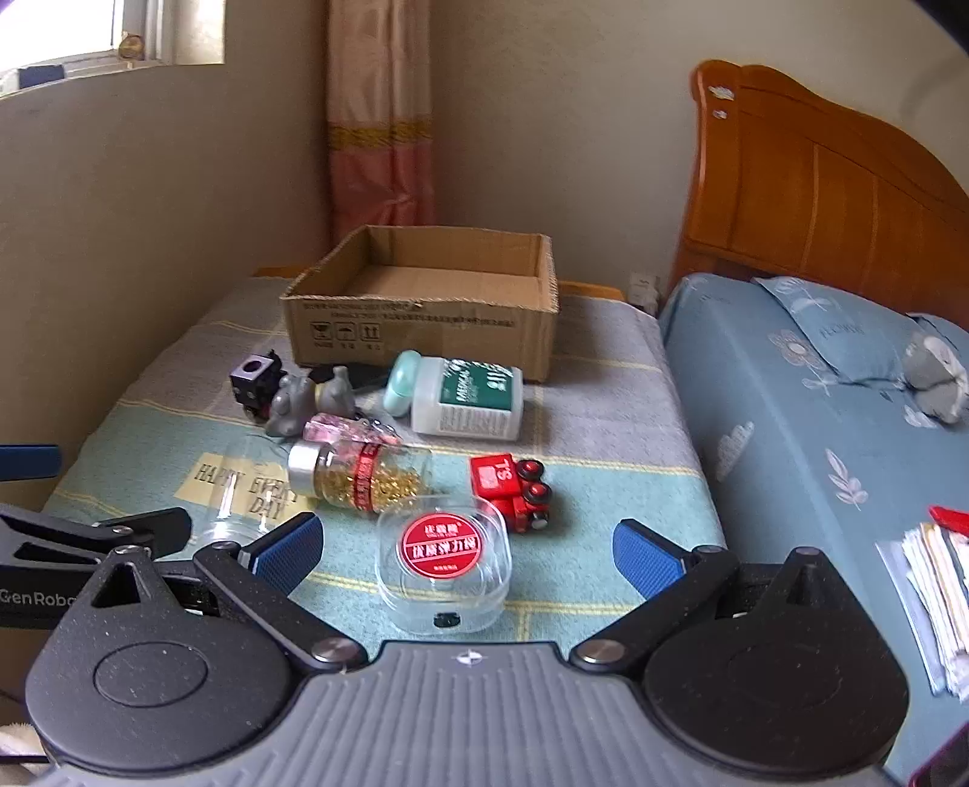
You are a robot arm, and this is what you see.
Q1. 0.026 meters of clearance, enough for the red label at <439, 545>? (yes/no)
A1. no

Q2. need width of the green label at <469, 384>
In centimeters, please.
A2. roughly 5.4 centimeters

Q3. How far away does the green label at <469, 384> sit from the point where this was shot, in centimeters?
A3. roughly 35.2 centimeters

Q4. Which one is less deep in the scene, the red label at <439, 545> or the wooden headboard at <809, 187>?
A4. the red label

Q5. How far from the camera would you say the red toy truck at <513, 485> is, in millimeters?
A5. roughly 291 millimeters

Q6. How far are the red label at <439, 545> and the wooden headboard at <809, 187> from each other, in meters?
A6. roughly 1.318 meters

